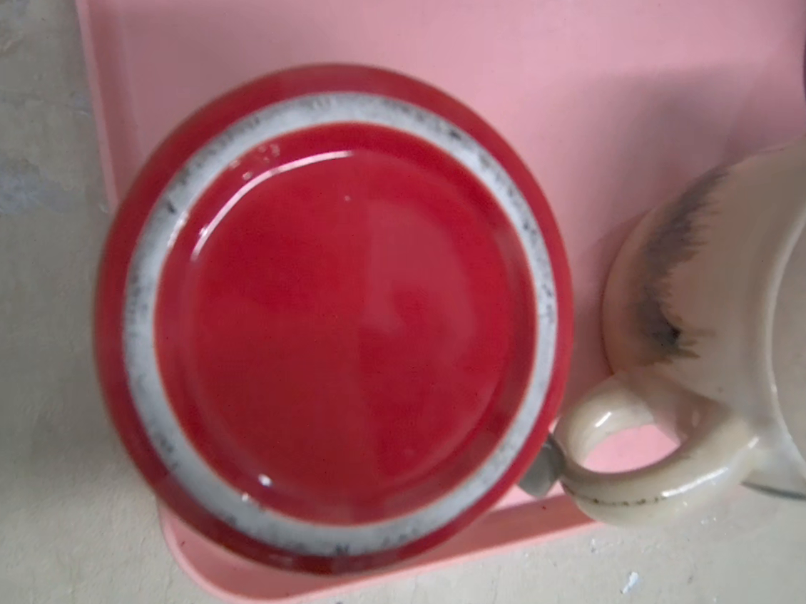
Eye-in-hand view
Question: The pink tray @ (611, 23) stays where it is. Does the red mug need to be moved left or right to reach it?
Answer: right

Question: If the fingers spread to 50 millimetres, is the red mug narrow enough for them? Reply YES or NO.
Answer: NO

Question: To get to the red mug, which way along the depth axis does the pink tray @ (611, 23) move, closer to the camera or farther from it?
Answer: closer

